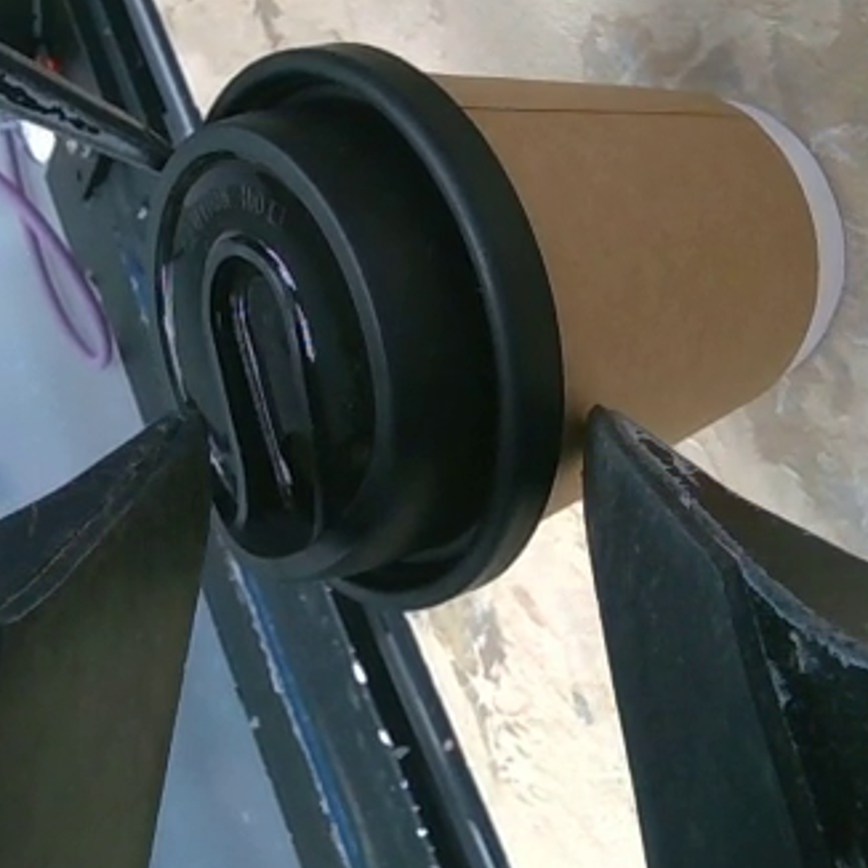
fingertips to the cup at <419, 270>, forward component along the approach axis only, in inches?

0.3 inches

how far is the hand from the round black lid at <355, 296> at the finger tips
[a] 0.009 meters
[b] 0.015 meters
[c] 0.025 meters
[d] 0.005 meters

c

